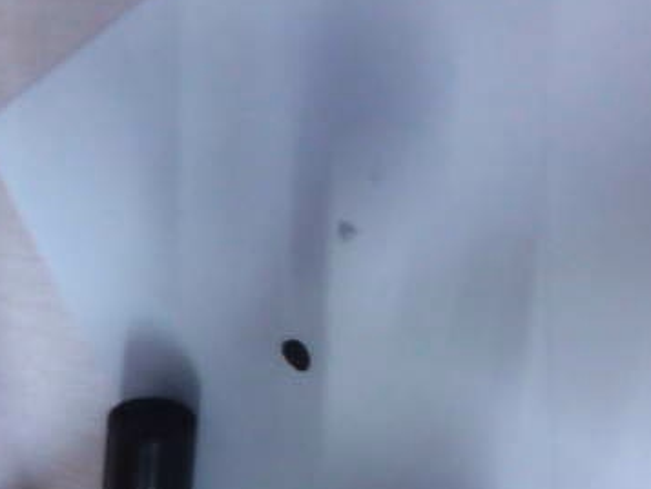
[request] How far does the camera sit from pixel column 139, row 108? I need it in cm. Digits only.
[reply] 13.1
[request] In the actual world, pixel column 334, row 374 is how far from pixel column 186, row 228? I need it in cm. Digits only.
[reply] 3.3
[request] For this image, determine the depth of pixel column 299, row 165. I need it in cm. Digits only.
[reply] 12.3
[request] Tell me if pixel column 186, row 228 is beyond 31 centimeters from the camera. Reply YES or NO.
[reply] NO
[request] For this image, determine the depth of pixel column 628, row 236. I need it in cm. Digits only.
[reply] 10.9
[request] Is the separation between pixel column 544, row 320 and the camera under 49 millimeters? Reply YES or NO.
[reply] NO
